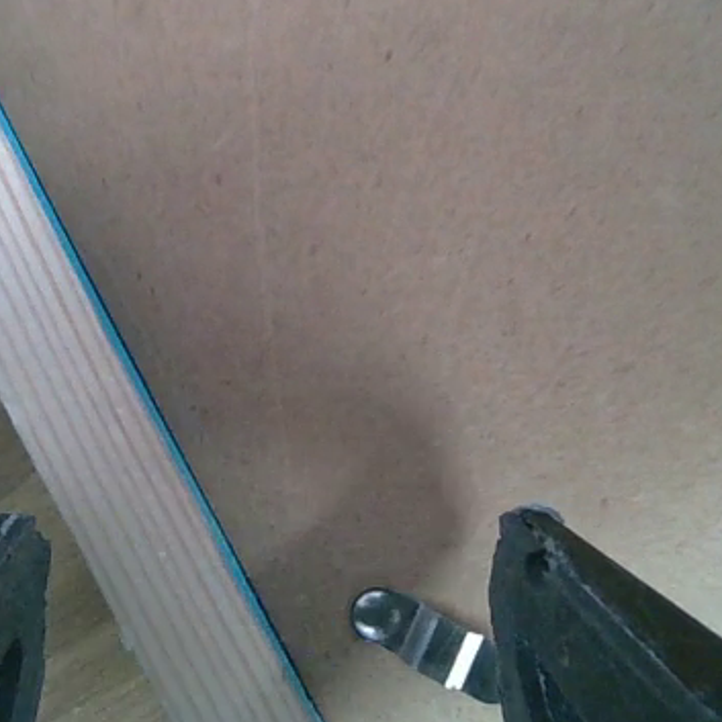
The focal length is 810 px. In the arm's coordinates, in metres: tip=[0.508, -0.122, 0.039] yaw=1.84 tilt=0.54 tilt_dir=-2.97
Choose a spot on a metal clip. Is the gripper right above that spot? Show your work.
Metal clip: at (418, 635)
Going straight down, the gripper lands at: (261, 524)
Gap right in the picture ≈ 0.022 m
Gap up in the picture ≈ -0.015 m
Picture right, in the arm's axes = (cos(yaw), sin(yaw)) = (cos(1.84), sin(1.84)) = (-0.266, 0.964)
Picture up, in the arm's axes = (-sin(yaw), cos(yaw)) = (-0.964, -0.266)
Move = gap right * picture right + gap up * picture up = 0.022 * (-0.266, 0.964) + (-0.015) * (-0.964, -0.266) = (0.009, 0.025) m
Goal = tip + move = (0.508, -0.122) + (0.009, 0.025) = (0.517, -0.097) m
Distance to move = sqrt(0.009^2 + 0.025^2) = 0.027 m
Lined up (within 0.02 m)? 0.027 >= 0.02, so no
